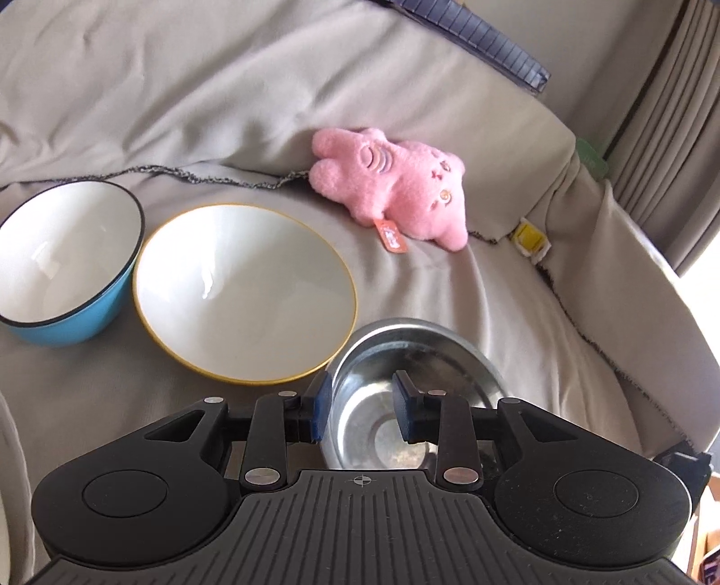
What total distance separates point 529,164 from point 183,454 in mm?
685

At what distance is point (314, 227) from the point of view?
378 mm

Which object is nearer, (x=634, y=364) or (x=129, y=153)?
(x=129, y=153)

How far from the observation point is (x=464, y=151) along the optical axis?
50.2 centimetres

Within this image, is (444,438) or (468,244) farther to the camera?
(468,244)

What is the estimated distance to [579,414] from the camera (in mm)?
365

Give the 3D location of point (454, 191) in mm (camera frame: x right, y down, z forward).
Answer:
(128, -145, 435)

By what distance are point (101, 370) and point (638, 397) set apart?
73.9 centimetres

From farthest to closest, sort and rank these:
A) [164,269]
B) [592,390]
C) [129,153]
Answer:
[592,390], [129,153], [164,269]

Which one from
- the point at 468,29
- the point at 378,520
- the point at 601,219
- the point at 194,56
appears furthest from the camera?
the point at 601,219

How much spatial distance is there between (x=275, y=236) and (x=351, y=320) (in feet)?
0.317

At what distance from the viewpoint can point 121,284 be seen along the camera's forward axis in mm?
164

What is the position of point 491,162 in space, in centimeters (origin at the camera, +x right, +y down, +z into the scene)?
(23.0, -23.7, 53.2)

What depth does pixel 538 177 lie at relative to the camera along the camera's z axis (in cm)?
58.4

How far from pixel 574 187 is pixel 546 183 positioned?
6.5 centimetres

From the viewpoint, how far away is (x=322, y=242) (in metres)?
0.264

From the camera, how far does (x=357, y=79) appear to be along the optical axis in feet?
1.220

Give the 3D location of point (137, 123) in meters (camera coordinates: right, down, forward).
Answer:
(-0.269, -0.208, 0.301)

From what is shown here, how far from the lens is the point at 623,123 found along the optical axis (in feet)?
2.026

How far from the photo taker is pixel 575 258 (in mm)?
556

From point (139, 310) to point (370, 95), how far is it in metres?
0.388

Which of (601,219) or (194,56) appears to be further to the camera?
(601,219)

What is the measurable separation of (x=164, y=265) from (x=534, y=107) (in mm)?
629
